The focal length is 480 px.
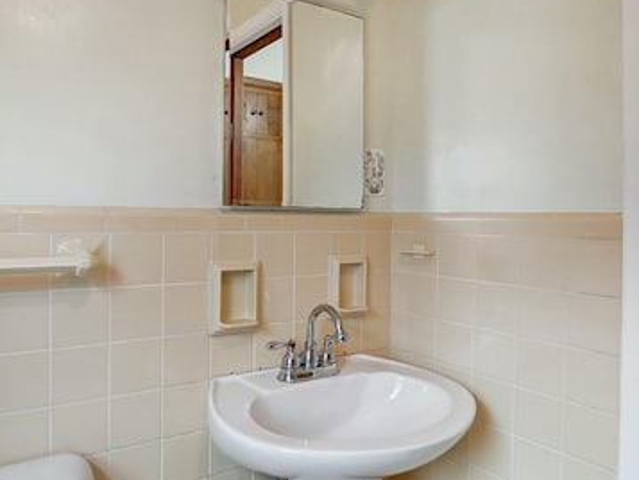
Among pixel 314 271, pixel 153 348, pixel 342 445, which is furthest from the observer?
pixel 314 271

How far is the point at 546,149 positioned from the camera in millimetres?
1041

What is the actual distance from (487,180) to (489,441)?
0.61 m

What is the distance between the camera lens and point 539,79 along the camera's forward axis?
1044mm

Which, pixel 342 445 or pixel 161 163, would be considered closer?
pixel 342 445

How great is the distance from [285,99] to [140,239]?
515 millimetres

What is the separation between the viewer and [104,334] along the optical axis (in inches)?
39.0

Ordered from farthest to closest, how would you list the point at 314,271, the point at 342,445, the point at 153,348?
the point at 314,271, the point at 153,348, the point at 342,445

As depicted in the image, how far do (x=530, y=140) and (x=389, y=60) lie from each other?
0.51 meters

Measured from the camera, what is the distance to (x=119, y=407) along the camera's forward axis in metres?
1.02

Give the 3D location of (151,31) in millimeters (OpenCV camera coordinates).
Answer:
(-374, -463, 1029)

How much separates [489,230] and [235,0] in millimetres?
815

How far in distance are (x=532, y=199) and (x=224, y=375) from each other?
0.80 m

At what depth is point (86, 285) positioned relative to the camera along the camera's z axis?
967 millimetres

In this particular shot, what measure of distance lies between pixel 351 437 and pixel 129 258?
0.65 meters

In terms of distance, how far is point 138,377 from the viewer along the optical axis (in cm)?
103

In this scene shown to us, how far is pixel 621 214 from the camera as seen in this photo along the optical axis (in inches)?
36.4

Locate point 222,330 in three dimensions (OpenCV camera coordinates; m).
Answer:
(-0.23, 0.21, 1.12)

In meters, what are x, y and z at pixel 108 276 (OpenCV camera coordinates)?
(-0.44, 0.07, 0.99)

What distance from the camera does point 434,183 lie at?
1287 mm

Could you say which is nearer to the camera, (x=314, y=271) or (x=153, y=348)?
(x=153, y=348)

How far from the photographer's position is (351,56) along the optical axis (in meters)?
1.33
